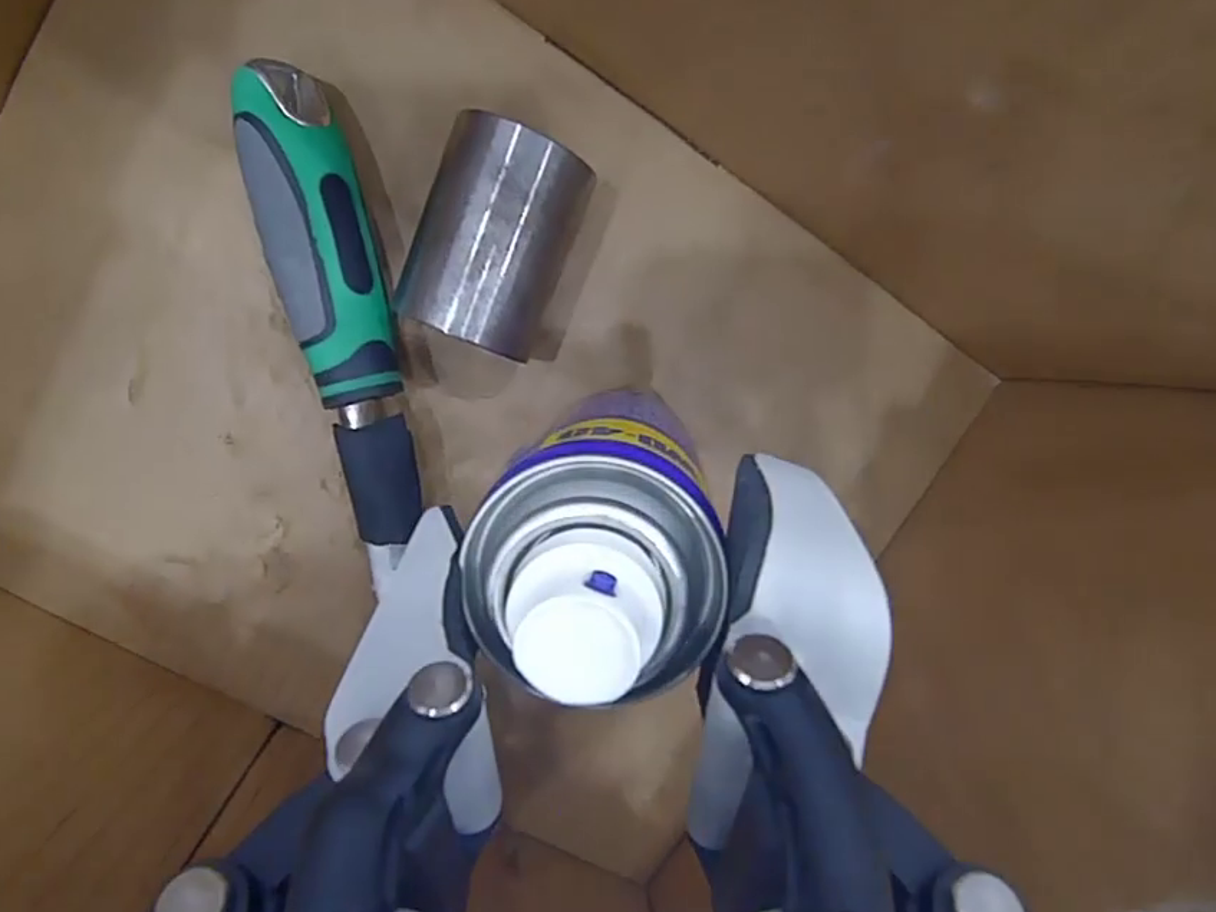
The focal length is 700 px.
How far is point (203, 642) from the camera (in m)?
0.226
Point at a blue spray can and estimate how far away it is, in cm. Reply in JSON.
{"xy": [599, 572], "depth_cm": 9.7}
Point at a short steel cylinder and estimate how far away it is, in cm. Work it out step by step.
Location: (498, 231)
Edges: (455, 336), (533, 129)
Span in the image = sqrt((533 - 455)**2 + (336 - 129)**2) = 221 px
Actual span ~ 5.7 cm
Distance from the camera = focal length * actual span / span in the image = 700 * 5.7 / 221 = 18.1 cm
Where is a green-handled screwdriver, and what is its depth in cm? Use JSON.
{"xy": [320, 242], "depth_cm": 18.0}
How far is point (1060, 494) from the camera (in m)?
0.185
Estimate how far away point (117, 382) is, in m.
0.208
